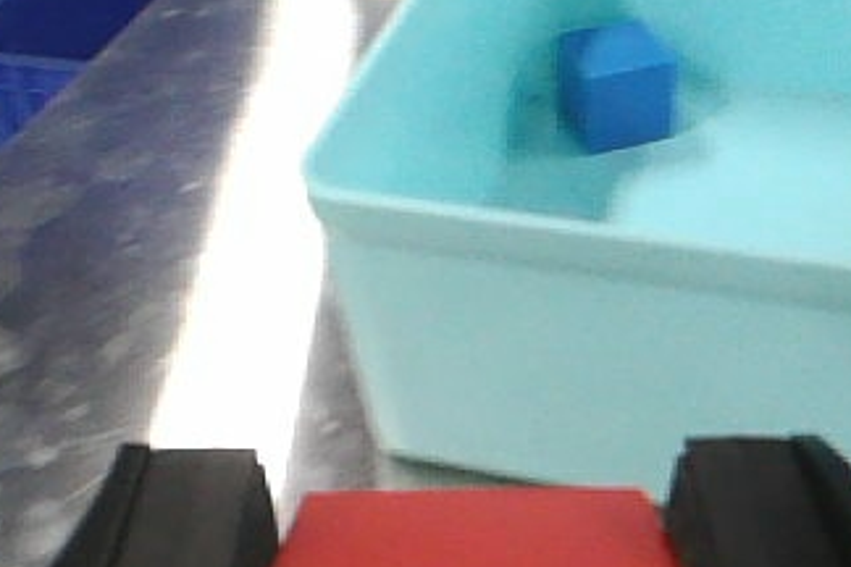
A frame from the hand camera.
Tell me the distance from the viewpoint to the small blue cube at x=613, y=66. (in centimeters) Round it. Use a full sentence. The camera is separated from the small blue cube at x=613, y=66 by 47 centimeters.
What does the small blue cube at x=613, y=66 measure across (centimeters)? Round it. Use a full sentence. The physical width of the small blue cube at x=613, y=66 comes out to 4 centimeters.
